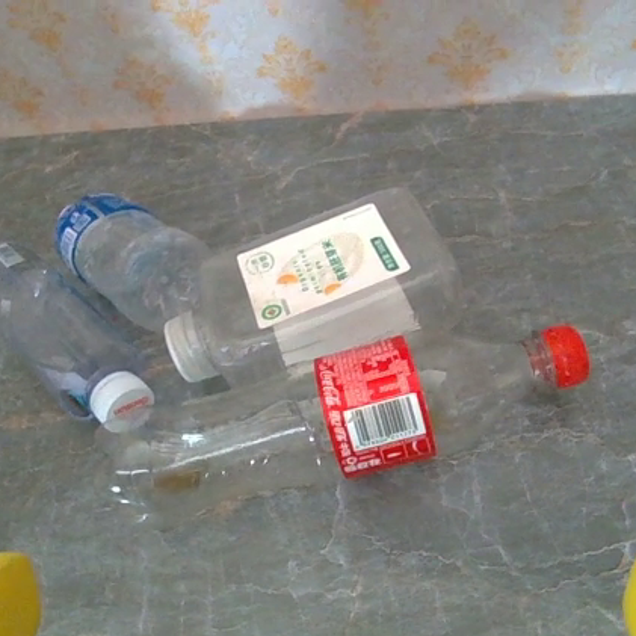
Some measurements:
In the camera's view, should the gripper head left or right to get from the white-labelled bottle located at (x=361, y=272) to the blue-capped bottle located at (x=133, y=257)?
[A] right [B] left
B
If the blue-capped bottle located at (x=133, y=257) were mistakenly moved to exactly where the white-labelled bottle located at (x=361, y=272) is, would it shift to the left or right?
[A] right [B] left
A
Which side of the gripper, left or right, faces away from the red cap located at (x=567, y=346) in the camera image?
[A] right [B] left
B
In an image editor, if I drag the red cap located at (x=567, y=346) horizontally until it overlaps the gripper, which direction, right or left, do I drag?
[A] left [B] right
A
